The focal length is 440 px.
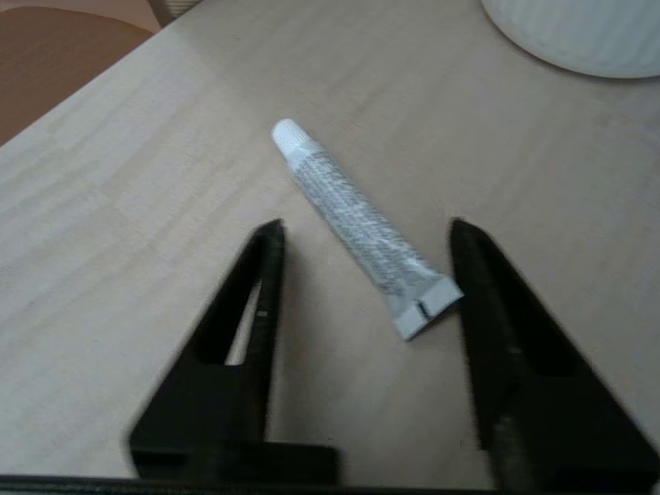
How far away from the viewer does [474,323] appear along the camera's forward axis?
0.332 feet

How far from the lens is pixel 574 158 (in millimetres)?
152

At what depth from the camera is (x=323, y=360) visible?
13.7cm

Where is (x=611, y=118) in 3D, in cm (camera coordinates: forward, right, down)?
(15.6, 10.1, -4.6)

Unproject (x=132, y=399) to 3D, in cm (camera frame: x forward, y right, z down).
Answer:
(13.6, -6.1, 4.7)

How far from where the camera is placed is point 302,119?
17.0 cm

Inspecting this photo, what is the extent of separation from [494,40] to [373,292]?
0.374 ft

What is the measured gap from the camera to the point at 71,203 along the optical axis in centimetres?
16.5

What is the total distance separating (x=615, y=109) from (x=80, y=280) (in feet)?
0.654

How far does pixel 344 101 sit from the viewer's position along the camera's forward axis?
0.560 feet

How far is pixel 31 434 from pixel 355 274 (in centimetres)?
11.2

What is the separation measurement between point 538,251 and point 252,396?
107 millimetres

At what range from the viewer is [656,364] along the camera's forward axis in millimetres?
127

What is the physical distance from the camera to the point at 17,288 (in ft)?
0.506

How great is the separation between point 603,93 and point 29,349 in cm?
22.1

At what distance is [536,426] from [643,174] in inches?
4.63

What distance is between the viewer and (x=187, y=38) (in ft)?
0.627

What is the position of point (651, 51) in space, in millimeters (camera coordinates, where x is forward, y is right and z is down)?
(149, 110, -67)
